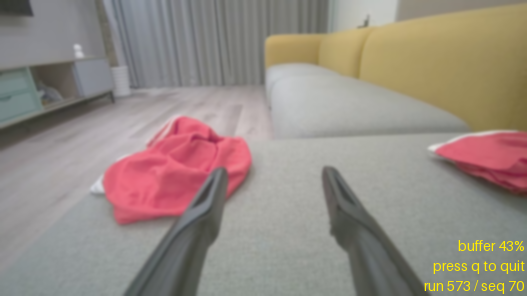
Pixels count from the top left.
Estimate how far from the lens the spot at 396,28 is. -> Around 1224 millimetres.
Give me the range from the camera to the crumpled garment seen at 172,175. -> About 284 millimetres.
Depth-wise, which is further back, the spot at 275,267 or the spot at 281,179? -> It would be the spot at 281,179.
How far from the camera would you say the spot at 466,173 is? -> The depth is 311 millimetres.
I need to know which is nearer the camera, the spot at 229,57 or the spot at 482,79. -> The spot at 482,79.
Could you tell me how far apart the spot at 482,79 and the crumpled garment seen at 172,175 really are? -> Around 914 millimetres.
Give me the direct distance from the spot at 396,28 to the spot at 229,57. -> approx 2798 millimetres
